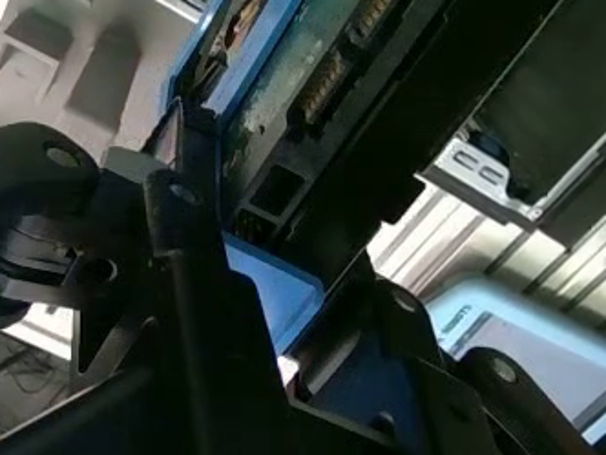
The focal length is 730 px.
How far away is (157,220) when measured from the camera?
0.103 meters

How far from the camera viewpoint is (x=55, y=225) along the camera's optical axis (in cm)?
10.4

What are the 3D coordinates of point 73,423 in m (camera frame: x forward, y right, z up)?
(0.072, -0.023, -0.020)

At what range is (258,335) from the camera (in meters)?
0.089

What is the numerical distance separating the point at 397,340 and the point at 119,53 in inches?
14.82

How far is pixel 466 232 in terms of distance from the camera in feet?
1.890

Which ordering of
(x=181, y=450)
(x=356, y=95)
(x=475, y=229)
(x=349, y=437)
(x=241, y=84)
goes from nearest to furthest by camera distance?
(x=181, y=450) → (x=349, y=437) → (x=356, y=95) → (x=241, y=84) → (x=475, y=229)

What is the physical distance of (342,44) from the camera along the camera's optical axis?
11.9cm

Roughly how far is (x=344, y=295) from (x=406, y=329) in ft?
0.055

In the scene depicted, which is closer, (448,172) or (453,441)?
(453,441)

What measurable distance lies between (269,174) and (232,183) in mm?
11

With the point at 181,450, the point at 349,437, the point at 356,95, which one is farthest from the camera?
the point at 356,95

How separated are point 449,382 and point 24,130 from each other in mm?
73

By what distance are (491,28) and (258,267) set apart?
0.174ft

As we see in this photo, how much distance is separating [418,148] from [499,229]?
46.9cm

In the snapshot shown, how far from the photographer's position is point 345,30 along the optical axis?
0.119 metres

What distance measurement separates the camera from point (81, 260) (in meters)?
0.107

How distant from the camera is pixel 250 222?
0.130m

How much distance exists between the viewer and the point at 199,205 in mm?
113

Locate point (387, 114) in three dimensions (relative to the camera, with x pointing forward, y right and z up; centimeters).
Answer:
(12.1, 1.4, 1.9)

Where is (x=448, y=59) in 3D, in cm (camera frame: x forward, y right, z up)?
(11.7, 2.2, 2.6)

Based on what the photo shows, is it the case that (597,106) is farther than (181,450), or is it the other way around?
(597,106)

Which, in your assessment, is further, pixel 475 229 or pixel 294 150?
pixel 475 229
